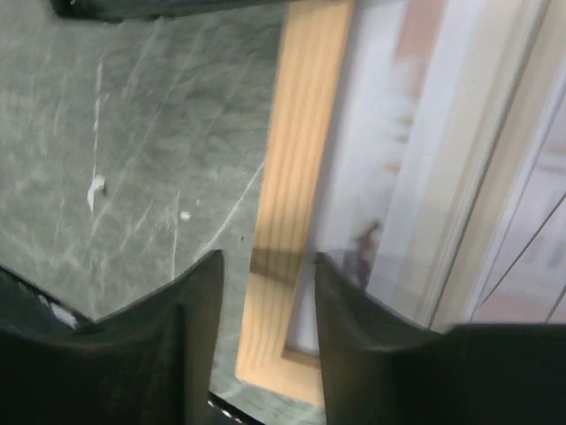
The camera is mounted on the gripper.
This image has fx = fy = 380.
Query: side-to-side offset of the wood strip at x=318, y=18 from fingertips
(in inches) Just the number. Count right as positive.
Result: 0.7
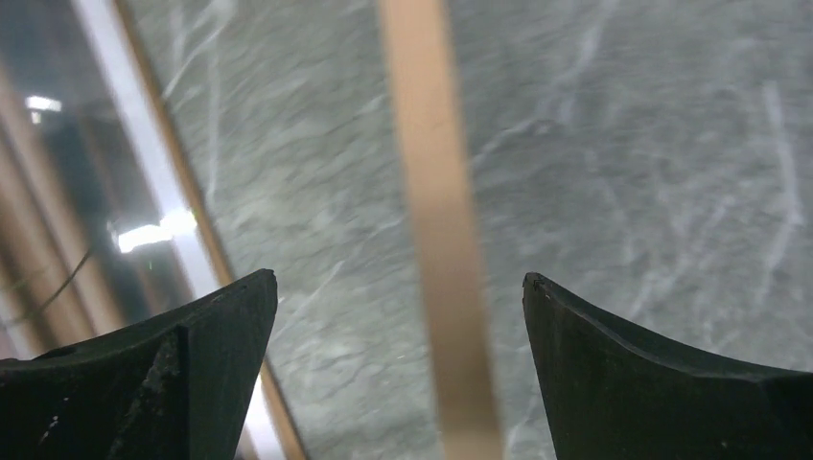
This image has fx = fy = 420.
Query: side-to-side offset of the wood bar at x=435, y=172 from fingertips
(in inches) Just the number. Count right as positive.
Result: 0.5
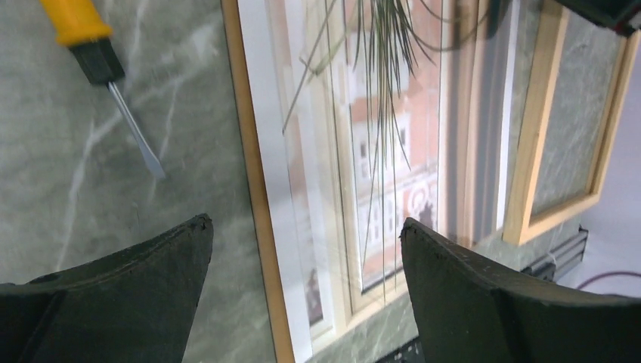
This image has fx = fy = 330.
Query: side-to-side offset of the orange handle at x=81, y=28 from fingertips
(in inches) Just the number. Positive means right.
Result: -3.2
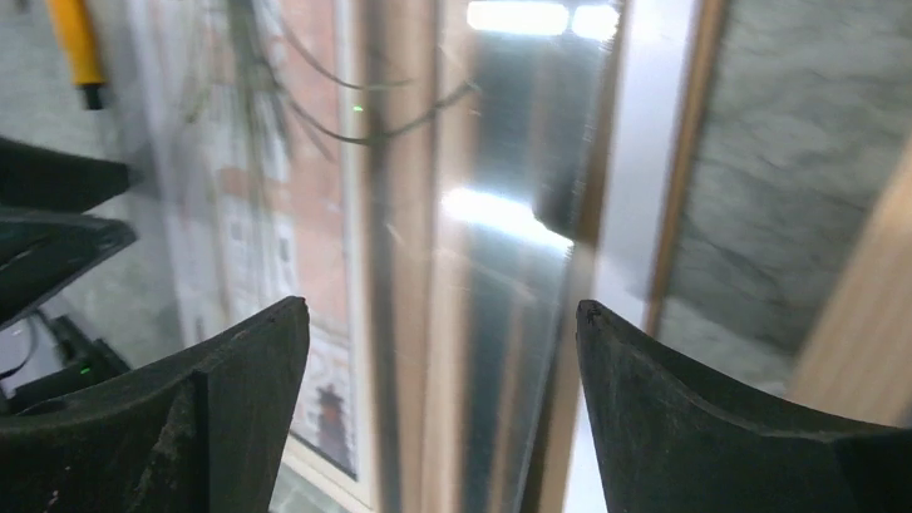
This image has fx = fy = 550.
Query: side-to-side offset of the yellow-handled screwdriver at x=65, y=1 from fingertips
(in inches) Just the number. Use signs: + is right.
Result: -9.6
